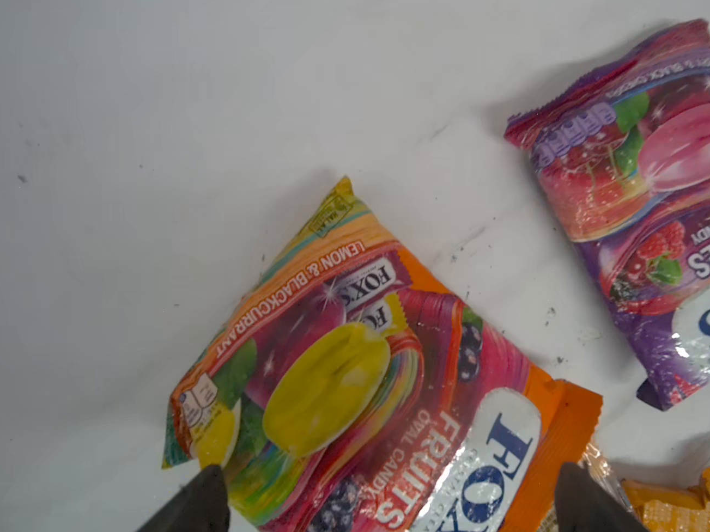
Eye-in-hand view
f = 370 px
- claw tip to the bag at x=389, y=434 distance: 0.042 meters
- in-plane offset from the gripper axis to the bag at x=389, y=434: 0.002 meters left, then 0.022 meters down
